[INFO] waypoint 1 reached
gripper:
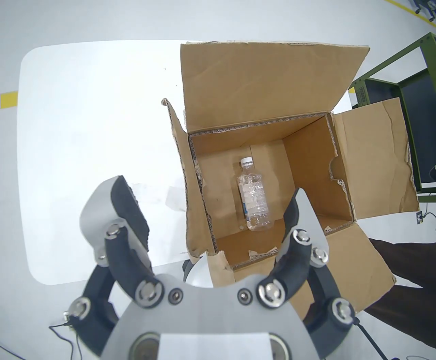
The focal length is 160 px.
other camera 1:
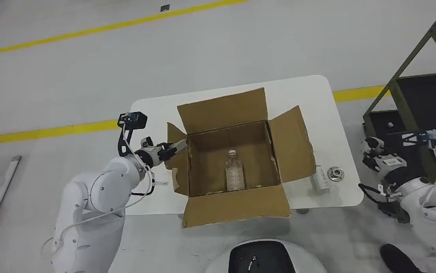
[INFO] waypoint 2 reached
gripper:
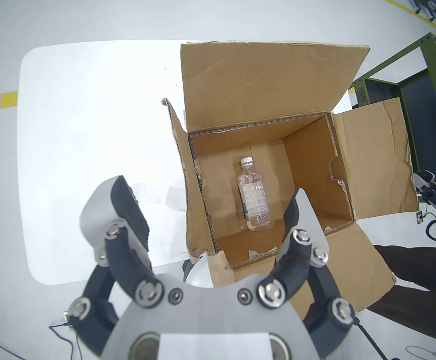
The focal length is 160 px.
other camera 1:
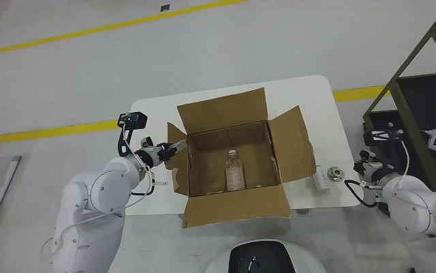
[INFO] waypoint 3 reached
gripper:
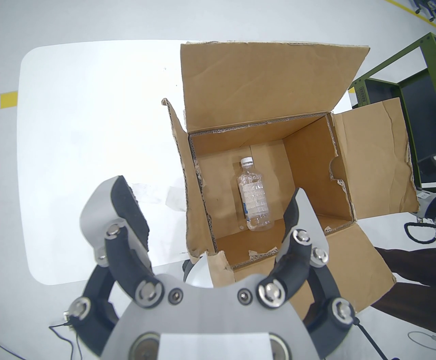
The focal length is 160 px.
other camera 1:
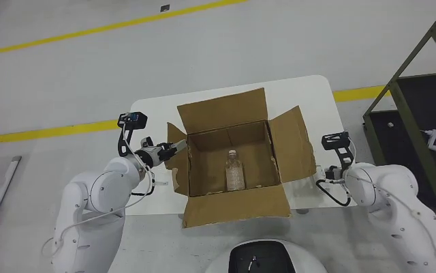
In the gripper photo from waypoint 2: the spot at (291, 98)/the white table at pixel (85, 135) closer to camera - the spot at (291, 98)
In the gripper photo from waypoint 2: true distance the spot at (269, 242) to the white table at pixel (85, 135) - 18.9 inches
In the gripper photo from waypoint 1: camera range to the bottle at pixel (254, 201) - 15.7 inches
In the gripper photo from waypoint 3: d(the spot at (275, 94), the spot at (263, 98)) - 0.8 inches
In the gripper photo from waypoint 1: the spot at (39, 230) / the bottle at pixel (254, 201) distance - 19.7 inches
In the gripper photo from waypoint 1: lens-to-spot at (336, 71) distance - 9.7 inches
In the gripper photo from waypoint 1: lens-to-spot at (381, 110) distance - 11.6 inches
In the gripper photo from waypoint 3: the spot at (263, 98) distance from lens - 9.9 inches
